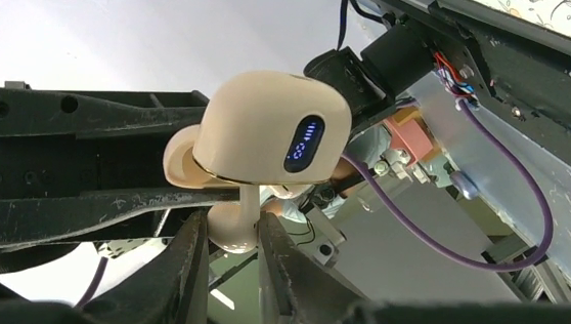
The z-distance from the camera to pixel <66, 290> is 0.954 m.
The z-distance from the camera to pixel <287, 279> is 0.085 m.
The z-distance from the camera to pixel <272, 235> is 0.113 m.
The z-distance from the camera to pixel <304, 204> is 0.975 m.
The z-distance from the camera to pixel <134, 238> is 0.213 m.
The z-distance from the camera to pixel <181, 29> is 0.722 m.
